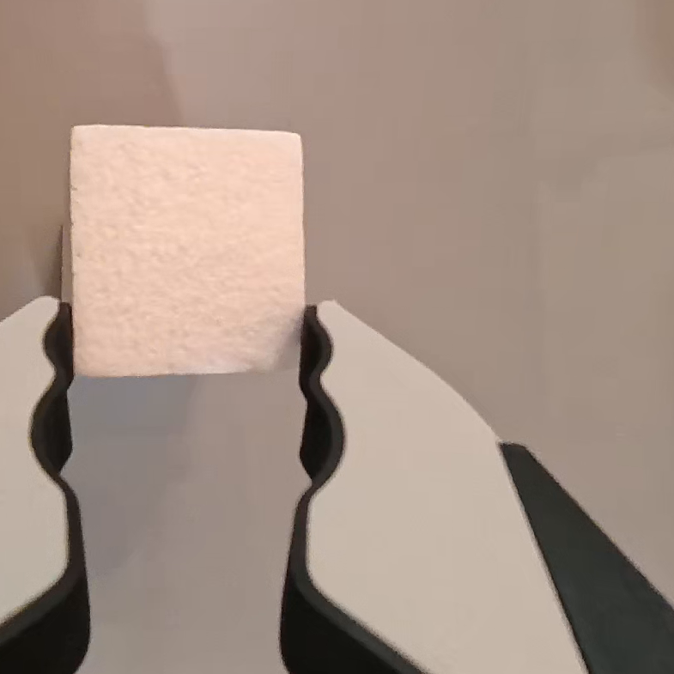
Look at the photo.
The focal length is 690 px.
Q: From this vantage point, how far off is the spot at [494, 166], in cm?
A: 28.4 centimeters
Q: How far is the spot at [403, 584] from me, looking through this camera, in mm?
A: 77 millimeters
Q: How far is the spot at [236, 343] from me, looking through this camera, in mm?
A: 137 millimeters
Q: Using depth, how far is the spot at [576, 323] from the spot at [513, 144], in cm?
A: 7.4 centimeters
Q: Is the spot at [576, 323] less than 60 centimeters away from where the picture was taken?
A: Yes
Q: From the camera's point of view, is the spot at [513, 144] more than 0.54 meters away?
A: No
